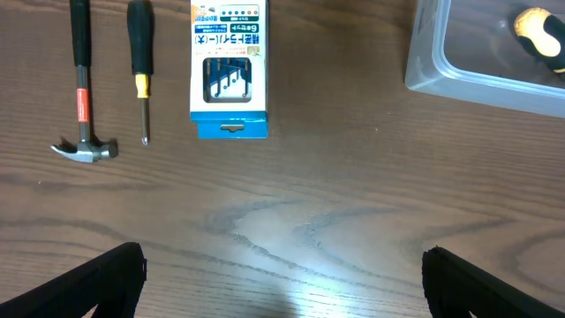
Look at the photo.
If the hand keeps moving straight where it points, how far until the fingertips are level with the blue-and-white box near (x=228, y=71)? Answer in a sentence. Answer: The forward offset of the blue-and-white box near (x=228, y=71) from the gripper's fingertips along the tool axis is 23.1 centimeters.
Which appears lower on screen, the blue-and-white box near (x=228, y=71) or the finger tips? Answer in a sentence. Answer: In the picture, the finger tips appear lower than the blue-and-white box near (x=228, y=71).
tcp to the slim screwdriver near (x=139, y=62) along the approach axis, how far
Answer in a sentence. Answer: The slim screwdriver near (x=139, y=62) lies ahead of the gripper tips, along the gripper axis, by 24.1 centimeters.
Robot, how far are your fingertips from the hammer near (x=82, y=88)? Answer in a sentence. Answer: Measured at the fingertips, my distance to the hammer near (x=82, y=88) is 32.2 centimeters.
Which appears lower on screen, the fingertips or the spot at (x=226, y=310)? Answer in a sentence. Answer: The spot at (x=226, y=310) is lower in the camera image.
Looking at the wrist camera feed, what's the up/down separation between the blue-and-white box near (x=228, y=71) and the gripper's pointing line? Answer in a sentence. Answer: From the hand camera's perspective, the blue-and-white box near (x=228, y=71) is offset from the gripper centerline by 2.4 centimeters up.
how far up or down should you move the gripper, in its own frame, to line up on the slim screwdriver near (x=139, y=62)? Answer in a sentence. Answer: The up/down offset of the slim screwdriver near (x=139, y=62) from the tool axis, in the tool frame, is 3.2 centimeters up.
